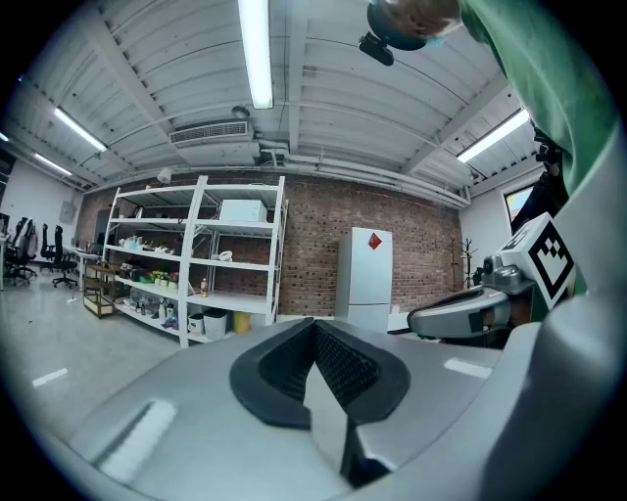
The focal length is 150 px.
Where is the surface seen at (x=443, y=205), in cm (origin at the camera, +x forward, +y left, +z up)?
(256.0, -289.1, 94.0)

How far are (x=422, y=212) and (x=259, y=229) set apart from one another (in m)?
2.91

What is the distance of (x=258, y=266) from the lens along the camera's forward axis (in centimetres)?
134.1

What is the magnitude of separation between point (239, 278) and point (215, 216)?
989 millimetres

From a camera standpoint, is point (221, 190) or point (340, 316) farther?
point (340, 316)

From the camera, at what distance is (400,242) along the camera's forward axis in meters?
2.29

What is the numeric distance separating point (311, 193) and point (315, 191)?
8.6 centimetres

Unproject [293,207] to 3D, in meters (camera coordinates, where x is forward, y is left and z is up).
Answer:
(2.148, 0.280, 0.607)

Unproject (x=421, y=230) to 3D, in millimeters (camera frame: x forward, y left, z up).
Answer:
(2386, -2050, 338)

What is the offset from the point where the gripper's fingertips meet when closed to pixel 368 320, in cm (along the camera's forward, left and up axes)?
(135.4, -61.2, -73.8)

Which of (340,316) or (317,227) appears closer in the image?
(340,316)

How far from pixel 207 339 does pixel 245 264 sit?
0.92 meters

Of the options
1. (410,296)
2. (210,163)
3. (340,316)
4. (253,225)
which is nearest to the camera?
(253,225)

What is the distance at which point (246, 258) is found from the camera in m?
1.98

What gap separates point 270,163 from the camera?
6.812ft

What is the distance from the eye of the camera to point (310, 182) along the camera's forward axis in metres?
2.23

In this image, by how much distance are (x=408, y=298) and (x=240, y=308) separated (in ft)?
8.20

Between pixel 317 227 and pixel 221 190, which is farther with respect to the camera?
pixel 317 227

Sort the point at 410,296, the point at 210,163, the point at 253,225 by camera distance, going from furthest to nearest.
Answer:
the point at 410,296
the point at 210,163
the point at 253,225

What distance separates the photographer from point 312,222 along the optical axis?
2.15 metres

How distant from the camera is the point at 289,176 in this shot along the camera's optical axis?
2.20m

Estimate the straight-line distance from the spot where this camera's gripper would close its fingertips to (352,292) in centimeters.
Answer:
148.9

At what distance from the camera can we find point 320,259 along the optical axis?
2.10 m

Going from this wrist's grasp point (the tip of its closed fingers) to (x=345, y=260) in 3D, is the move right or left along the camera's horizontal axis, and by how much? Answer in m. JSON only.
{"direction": "right", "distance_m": 0.390}

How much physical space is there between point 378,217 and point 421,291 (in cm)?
154.0

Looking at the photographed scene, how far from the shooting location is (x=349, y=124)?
157.4 cm

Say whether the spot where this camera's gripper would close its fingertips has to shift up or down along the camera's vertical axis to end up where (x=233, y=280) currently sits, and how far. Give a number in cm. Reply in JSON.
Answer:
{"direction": "down", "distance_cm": 39.9}
